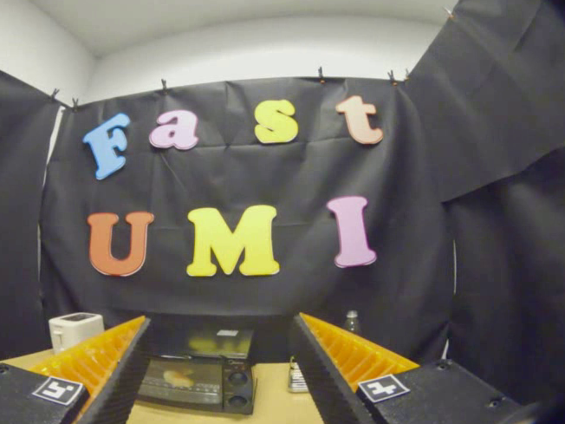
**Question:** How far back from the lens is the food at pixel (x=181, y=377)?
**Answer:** 0.491 metres

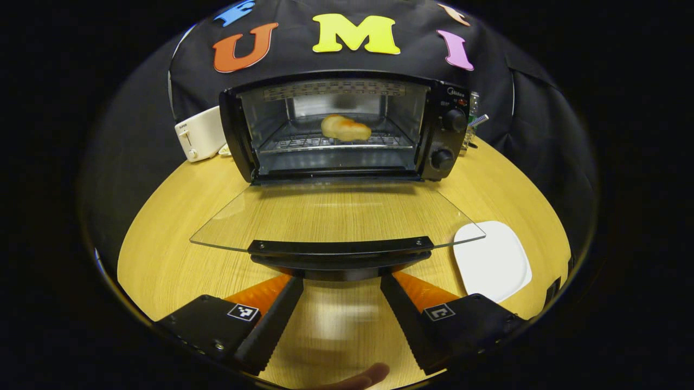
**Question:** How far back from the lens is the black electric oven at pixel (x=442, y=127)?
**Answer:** 0.168 metres

